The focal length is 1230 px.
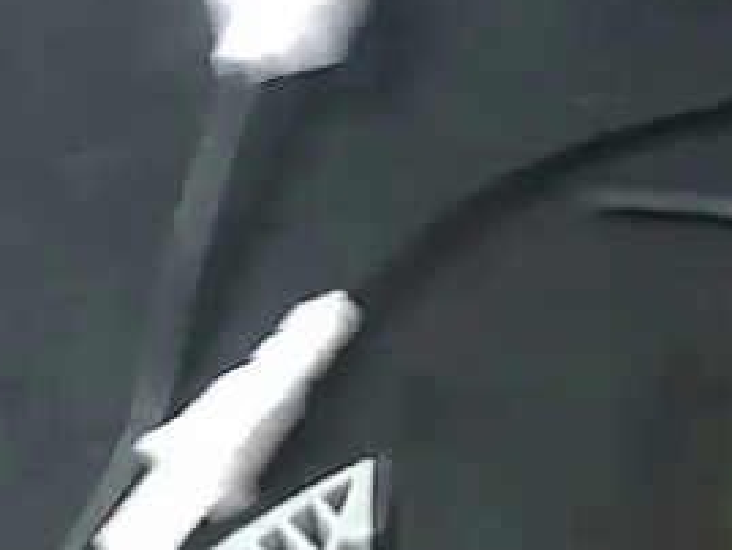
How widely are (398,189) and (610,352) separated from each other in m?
0.05

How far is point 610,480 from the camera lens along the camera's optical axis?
200mm

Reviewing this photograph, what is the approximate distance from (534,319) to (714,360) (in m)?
0.03

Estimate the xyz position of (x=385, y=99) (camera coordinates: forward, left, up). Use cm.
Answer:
(23.0, -0.4, 3.3)

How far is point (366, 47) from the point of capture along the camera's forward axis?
0.23 metres

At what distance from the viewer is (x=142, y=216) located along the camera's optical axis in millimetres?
229

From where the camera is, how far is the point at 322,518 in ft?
0.38

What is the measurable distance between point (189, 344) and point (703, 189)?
9.5cm

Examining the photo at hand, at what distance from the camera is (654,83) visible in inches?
8.79

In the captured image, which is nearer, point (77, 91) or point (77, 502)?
point (77, 502)

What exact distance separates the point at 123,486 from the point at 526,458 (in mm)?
68

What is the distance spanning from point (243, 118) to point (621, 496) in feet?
0.32

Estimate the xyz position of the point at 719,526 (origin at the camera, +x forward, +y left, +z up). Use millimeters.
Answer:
(195, -57, -40)

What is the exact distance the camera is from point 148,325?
0.22 m

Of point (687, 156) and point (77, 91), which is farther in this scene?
point (77, 91)

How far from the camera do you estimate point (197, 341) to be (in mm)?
220

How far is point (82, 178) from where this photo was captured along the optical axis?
9.20 inches

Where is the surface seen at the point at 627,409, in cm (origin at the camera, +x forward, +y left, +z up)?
(20.4, -4.4, -2.2)

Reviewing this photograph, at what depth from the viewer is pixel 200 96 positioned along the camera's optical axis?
0.773 ft

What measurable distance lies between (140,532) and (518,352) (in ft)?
0.23
